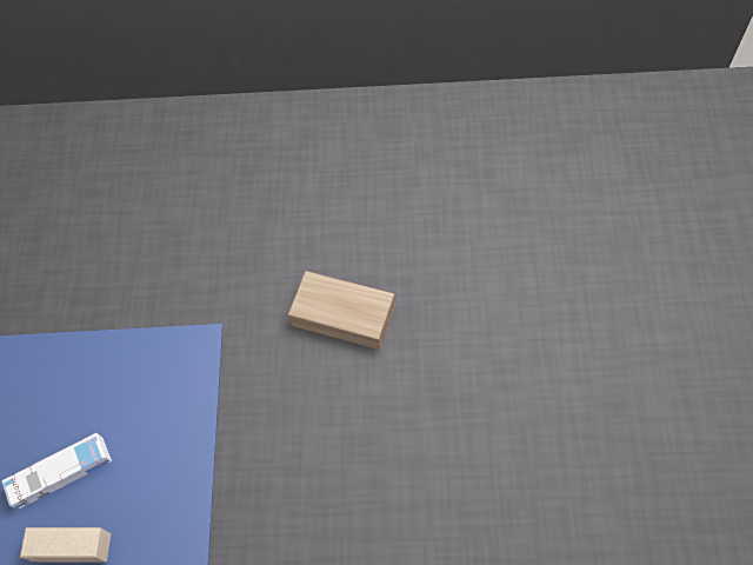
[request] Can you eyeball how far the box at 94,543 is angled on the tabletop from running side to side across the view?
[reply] 1°.
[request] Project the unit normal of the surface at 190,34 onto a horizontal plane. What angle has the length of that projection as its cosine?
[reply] 0°.
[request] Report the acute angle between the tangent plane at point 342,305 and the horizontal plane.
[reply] 0°.
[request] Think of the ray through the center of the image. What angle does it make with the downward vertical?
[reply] 27°.
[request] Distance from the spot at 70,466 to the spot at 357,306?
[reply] 23.9 cm.
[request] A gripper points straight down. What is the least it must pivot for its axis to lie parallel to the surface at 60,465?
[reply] 90°.
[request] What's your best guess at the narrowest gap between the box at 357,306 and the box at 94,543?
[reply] 20.0 cm.
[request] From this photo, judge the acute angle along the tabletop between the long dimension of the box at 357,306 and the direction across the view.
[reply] 18°.
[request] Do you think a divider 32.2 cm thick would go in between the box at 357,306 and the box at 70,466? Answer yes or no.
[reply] No.
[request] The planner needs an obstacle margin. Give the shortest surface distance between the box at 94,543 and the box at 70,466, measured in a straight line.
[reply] 2.4 cm.
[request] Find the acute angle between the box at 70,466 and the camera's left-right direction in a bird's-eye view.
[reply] 28°.
